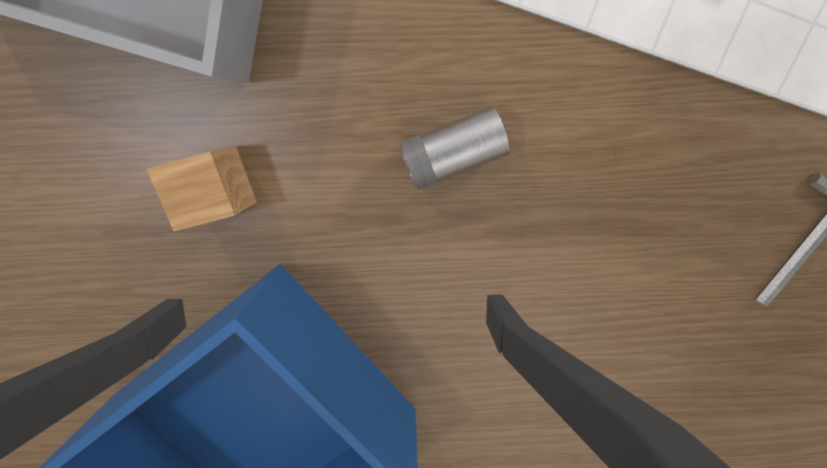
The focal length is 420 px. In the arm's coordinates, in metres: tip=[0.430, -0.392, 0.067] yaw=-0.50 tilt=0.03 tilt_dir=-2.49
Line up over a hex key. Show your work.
Hex key: pixel (799, 251)
Where the gripper would land: (367, 222)
Offset right in the picture ≈ 0.249 m
Offset up in the picture ≈ -0.016 m
Picture right, in the arm's axes = (cos(yaw), sin(yaw)) = (cos(-0.50), sin(-0.50)) = (0.878, -0.479)
Picture up, in the arm's axes = (-sin(yaw), cos(yaw)) = (0.479, 0.878)
Move = offset right × picture right + offset up × picture up = 0.249 × (0.878, -0.479) + (-0.016) × (0.479, 0.878) = (0.211, -0.133) m
Target = tip + move = (0.430, -0.392) + (0.211, -0.133) = (0.641, -0.525) m
Length of the move = √(0.211² + (-0.133)²) = 0.249 m
Lined up before the move (within 0.02 m)? 0.249 ≥ 0.02, so no
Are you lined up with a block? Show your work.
Block: pixel (202, 187)
Where the gripper would land: (367, 222)
Offset right in the picture ≈ -0.075 m
Offset up in the picture ≈ 0.025 m
Picture right, in the arm's axes = (cos(yaw), sin(yaw)) = (cos(-0.50), sin(-0.50)) = (0.878, -0.479)
Picture up, in the arm's axes = (-sin(yaw), cos(yaw)) = (0.479, 0.878)
Move = offset right × picture right + offset up × picture up = -0.075 × (0.878, -0.479) + 0.025 × (0.479, 0.878) = (-0.054, 0.058) m
Target = tip + move = (0.430, -0.392) + (-0.054, 0.058) = (0.376, -0.334) m
Length of the move = √((-0.054)² + 0.058²) = 0.079 m
Lined up (within 0.02 m)? 0.079 ≥ 0.02, so no
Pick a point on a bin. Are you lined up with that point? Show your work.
Bin: pixel (252, 399)
Where the gripper would land: (367, 222)
Offset right in the picture ≈ -0.075 m
Offset up in the picture ≈ -0.115 m
Picture right, in the arm's axes = (cos(yaw), sin(yaw)) = (cos(-0.50), sin(-0.50)) = (0.878, -0.479)
Picture up, in the arm's axes = (-sin(yaw), cos(yaw)) = (0.479, 0.878)
Move = offset right × picture right + offset up × picture up = -0.075 × (0.878, -0.479) + (-0.115) × (0.479, 0.878) = (-0.121, -0.065) m
Target = tip + move = (0.430, -0.392) + (-0.121, -0.065) = (0.309, -0.457) m
Length of the move = √((-0.121)² + (-0.065)²) = 0.137 m
Lined up (within 0.02 m)? 0.137 ≥ 0.02, so no
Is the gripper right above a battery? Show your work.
Battery: pixel (455, 147)
Where the gripper would land: (367, 222)
Offset right in the picture ≈ 0.046 m
Offset up in the picture ≈ 0.043 m
Picture right, in the arm's axes = (cos(yaw), sin(yaw)) = (cos(-0.50), sin(-0.50)) = (0.878, -0.479)
Picture up, in the arm's axes = (-sin(yaw), cos(yaw)) = (0.479, 0.878)
Move = offset right × picture right + offset up × picture up = 0.046 × (0.878, -0.479) + 0.043 × (0.479, 0.878) = (0.061, 0.016) m
Target = tip + move = (0.430, -0.392) + (0.061, 0.016) = (0.491, -0.376) m
Length of the move = √(0.061² + 0.016²) = 0.063 m
Lined up (within 0.02 m)? 0.063 ≥ 0.02, so no
